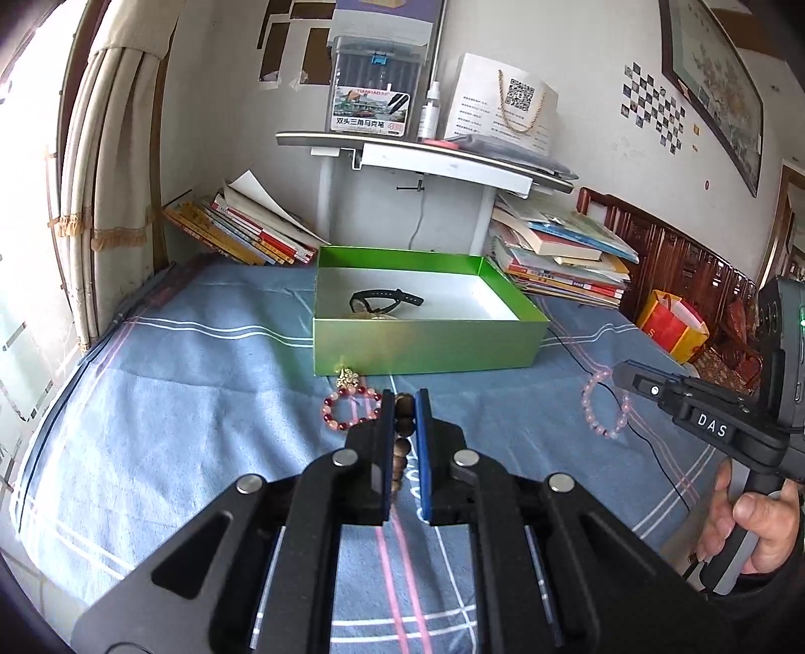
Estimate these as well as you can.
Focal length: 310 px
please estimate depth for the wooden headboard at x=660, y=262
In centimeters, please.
89.9 cm
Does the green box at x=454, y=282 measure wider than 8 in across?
Yep
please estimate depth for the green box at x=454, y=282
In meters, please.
0.516 m
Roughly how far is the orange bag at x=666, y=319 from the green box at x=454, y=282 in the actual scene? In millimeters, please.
771 mm
